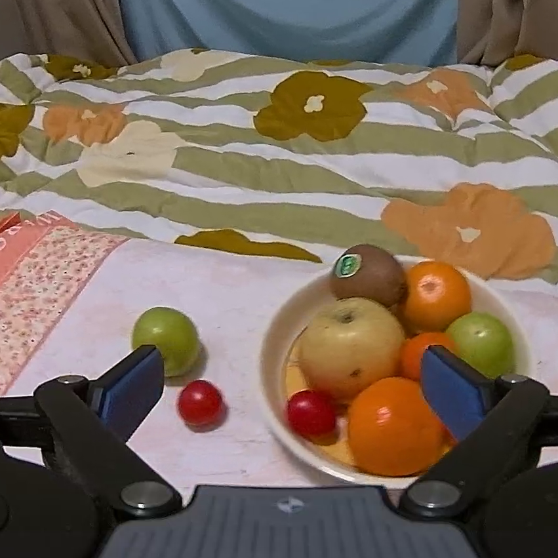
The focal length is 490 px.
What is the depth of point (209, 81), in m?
1.234
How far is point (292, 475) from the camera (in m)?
0.295
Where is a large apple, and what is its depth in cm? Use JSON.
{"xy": [350, 345], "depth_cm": 29.8}
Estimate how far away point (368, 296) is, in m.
0.343
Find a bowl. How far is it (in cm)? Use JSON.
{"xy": [274, 384], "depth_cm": 33.5}
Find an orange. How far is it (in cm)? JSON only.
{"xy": [393, 423], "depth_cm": 26.1}
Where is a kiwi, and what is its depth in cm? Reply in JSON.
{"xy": [366, 273], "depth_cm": 34.6}
